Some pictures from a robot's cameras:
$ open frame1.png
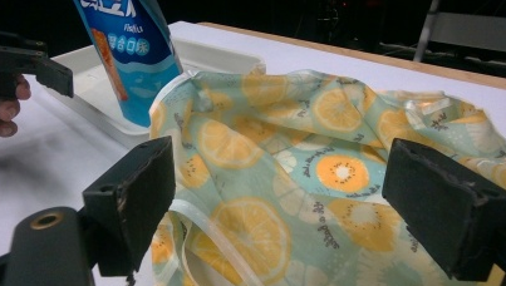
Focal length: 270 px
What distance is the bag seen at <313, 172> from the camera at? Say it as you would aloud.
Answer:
twenty-five centimetres
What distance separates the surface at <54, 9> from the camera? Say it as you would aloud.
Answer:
seventy-four centimetres
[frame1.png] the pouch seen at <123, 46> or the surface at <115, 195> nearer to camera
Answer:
the surface at <115, 195>
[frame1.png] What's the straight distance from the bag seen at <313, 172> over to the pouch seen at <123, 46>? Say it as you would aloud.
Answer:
twenty-two centimetres
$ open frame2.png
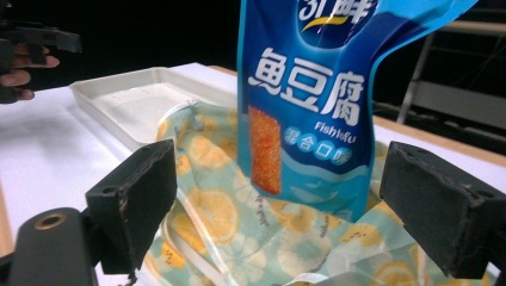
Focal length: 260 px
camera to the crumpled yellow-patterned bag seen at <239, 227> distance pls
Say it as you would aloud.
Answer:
twenty-one centimetres
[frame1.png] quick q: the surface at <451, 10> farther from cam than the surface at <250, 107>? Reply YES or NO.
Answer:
YES
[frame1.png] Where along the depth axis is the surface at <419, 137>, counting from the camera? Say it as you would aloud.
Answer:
twenty-two centimetres
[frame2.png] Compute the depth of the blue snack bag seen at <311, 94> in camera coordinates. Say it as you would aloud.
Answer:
twenty-one centimetres
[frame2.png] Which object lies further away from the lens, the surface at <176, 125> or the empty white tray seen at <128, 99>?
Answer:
the empty white tray seen at <128, 99>
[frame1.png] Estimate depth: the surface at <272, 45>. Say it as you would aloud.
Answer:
fifty-two centimetres
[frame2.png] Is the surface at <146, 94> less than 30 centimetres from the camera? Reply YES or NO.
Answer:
NO
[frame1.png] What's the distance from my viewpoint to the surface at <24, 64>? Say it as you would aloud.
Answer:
twenty-three centimetres
